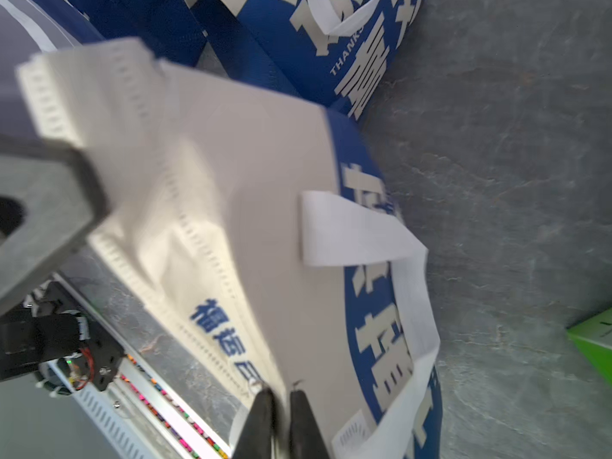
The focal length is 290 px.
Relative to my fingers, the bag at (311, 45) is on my right.
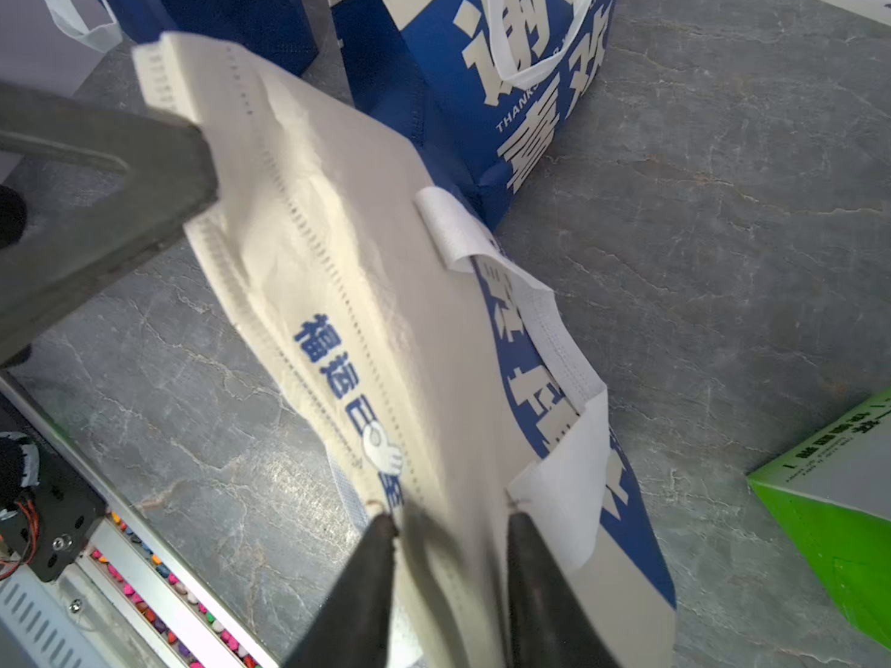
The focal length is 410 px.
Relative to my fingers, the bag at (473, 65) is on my right.
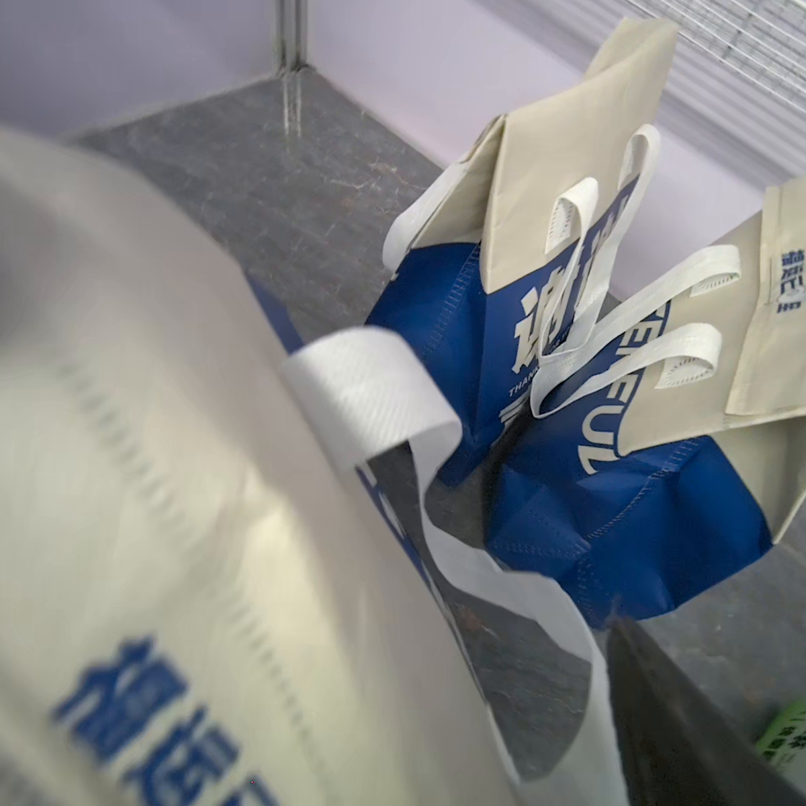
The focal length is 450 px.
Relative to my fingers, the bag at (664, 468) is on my right.
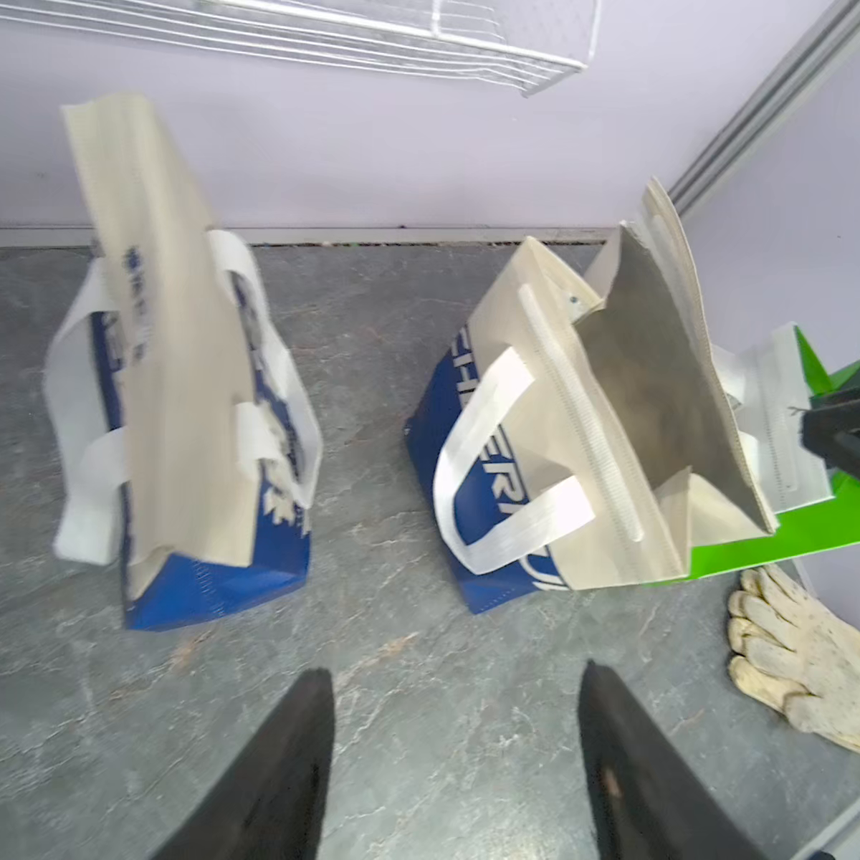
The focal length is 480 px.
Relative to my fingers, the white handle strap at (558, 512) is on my right.
